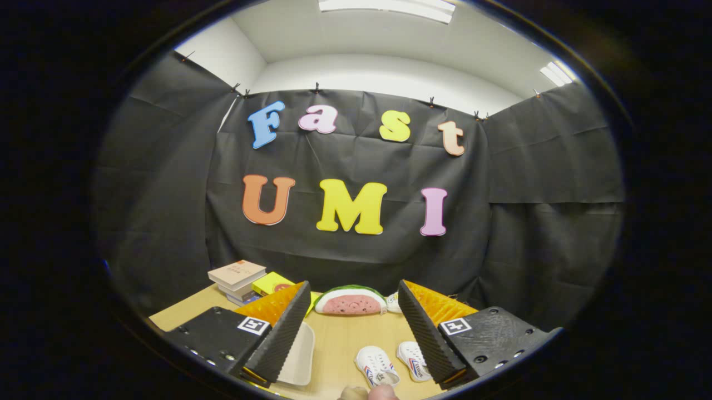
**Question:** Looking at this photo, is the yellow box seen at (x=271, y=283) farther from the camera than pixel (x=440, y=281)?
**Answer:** No.

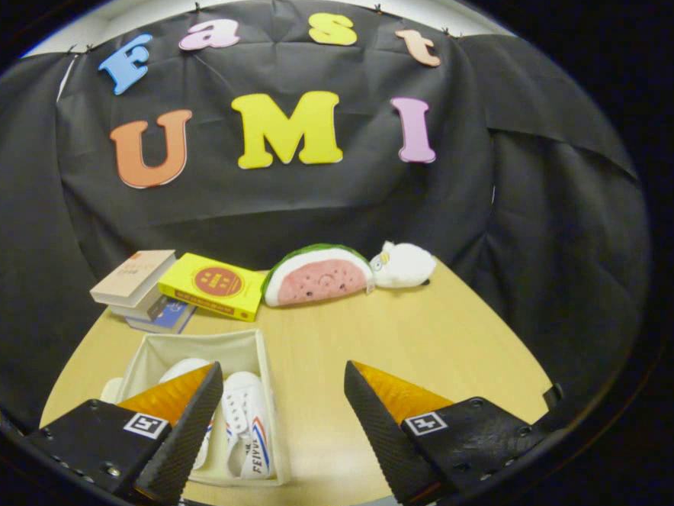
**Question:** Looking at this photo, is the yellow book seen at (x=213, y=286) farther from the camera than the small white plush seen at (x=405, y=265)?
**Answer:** No.

